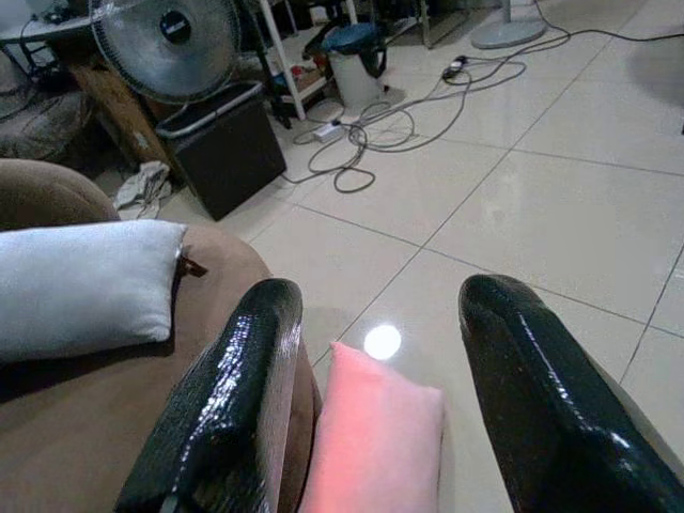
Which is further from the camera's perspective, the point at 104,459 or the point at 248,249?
the point at 248,249

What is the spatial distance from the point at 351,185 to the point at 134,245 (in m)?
0.961

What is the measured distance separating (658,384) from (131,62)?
1622mm

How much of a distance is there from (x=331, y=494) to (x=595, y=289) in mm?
750

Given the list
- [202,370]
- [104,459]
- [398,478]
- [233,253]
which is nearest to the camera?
[202,370]

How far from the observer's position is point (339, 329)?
1.110 m

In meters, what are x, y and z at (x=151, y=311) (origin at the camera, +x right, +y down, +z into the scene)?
(-0.274, 0.077, 0.629)

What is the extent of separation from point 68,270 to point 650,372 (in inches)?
40.55

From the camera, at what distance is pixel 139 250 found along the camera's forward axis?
0.685m

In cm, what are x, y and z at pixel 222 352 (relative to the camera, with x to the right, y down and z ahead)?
(-1.8, 1.5, 6.8)

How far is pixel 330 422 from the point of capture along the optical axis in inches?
29.00

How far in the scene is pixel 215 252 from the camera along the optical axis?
32.30 inches

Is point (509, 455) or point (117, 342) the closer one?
point (509, 455)

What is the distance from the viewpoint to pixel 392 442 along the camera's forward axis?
0.723 m

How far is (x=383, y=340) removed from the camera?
3.465 feet

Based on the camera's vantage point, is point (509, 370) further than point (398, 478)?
No

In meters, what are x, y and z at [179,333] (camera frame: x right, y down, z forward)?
(-0.247, 0.115, 0.665)

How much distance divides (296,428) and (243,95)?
1.259 metres

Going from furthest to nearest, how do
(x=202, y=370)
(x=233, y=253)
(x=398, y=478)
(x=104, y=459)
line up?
(x=233, y=253), (x=398, y=478), (x=104, y=459), (x=202, y=370)

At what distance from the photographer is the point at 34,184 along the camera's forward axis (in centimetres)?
84.1

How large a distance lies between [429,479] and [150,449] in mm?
790

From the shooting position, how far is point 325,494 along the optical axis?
2.122 ft

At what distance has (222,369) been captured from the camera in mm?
65
